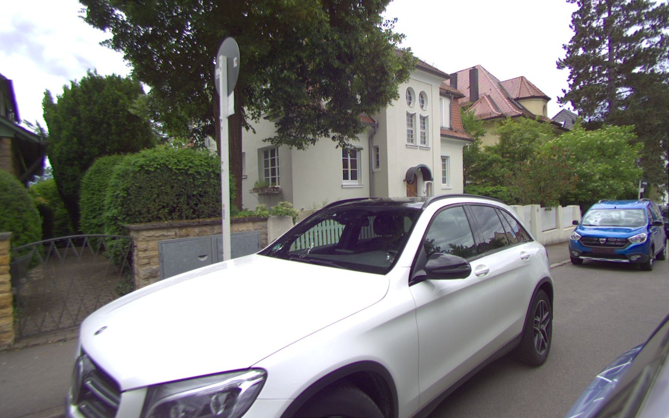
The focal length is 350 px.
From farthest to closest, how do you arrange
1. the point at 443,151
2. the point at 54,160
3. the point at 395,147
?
the point at 443,151 > the point at 395,147 > the point at 54,160

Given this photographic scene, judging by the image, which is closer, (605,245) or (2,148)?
(2,148)

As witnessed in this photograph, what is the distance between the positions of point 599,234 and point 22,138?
1452cm

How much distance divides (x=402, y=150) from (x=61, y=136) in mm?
13537

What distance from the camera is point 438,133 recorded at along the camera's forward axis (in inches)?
706

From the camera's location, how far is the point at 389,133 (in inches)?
608

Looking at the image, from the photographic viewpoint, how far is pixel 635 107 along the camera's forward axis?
24794mm

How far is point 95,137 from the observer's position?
40.6 feet

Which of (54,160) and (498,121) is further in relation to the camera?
(498,121)

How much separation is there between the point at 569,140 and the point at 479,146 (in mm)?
5341

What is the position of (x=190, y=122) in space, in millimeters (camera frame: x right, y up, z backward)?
(-4848, 2763, -12042)

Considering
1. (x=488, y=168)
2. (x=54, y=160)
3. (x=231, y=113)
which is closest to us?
(x=231, y=113)

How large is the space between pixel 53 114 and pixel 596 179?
82.2 feet

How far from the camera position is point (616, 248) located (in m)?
8.67

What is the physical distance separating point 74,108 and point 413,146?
549 inches

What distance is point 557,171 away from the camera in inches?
542

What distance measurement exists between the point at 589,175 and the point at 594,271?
14452 millimetres

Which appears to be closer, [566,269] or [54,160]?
[566,269]

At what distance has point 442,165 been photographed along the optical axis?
18.1 metres

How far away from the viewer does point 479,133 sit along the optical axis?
23.9m

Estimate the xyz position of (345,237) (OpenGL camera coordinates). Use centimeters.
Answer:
(17, -35, -390)

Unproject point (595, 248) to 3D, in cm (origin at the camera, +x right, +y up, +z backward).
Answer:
(690, -110, -899)

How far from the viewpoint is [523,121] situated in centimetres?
2288
